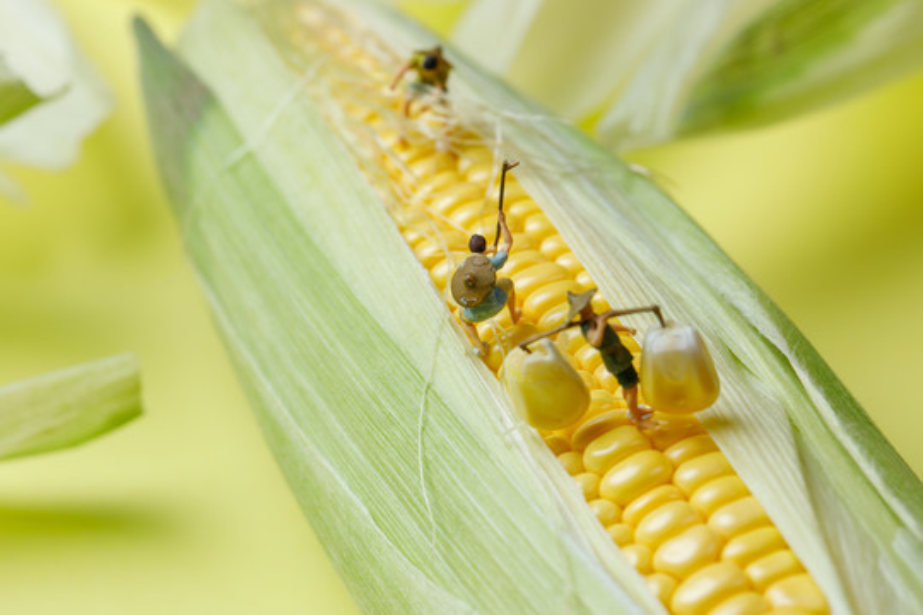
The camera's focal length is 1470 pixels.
Input: distance from camera to the corn kernel at pixel <634, 477> in m?
Output: 0.172 m
Input: Before I do anything, I need to know how wide the yellow corn kernel at pixel <677, 369> is. (Unit: m)
Output: 0.008 m
Input: please estimate depth for the yellow corn kernel at pixel <677, 369>
(Unit: m)
Output: 0.167 m
Input: Find the real distance, not the image one, between the corn kernel at pixel <634, 477> and the yellow corn kernel at pixel <677, 369>. (Unit: m)
Output: 0.015 m
